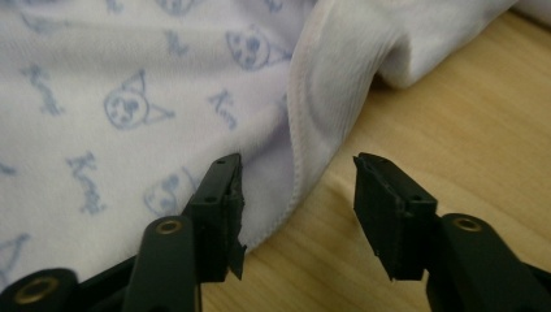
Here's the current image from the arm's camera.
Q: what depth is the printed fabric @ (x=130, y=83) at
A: about 13.4 centimetres
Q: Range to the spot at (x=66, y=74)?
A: about 12.9 centimetres
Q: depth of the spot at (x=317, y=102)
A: about 10.9 centimetres
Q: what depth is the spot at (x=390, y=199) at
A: about 7.5 centimetres
